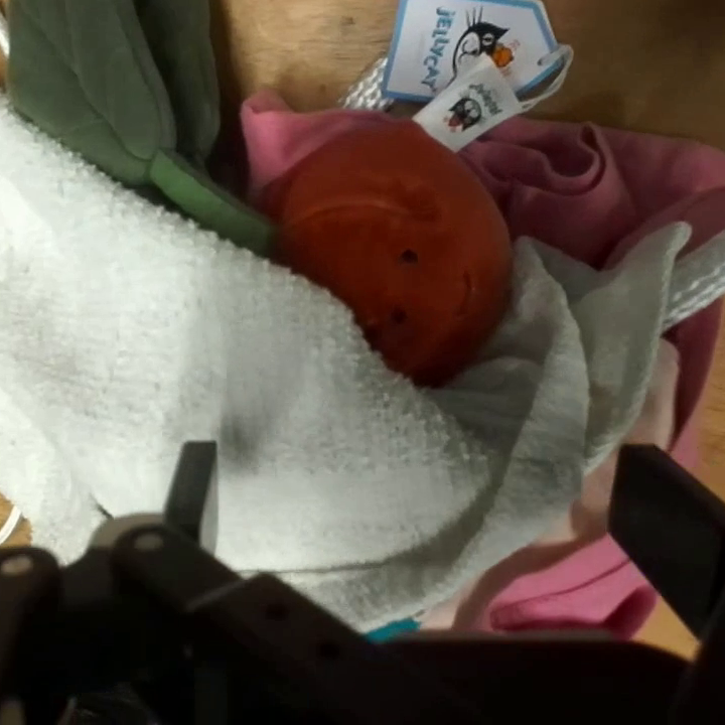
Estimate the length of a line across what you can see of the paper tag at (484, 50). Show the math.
True size: about 5.0 cm
Edges: (390, 50), (554, 50)
Size in the image = 554 - 390 = 164 px
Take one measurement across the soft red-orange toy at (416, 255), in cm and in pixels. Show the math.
True size: about 6.5 cm
Edges: (310, 155), (493, 328)
Size in the image = sqrt((493 - 310)^2 + (328 - 155)^2) = 252 px
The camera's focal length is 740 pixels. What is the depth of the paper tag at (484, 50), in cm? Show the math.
Distance = focal length * true size / size in the image = 740 * 5.0 / 164 = 22.6 cm
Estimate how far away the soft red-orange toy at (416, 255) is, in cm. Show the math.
Distance = focal length * true size / size in the image = 740 * 6.5 / 252 = 19.1 cm
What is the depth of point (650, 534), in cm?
14.4
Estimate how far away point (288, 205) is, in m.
0.191
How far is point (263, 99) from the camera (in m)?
0.217
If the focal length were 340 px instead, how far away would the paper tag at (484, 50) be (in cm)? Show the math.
Distance = focal length * true size / size in the image = 340 * 5.0 / 164 = 10.4 cm
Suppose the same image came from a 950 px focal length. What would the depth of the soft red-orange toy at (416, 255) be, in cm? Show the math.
Distance = focal length * true size / size in the image = 950 * 6.5 / 252 = 24.5 cm
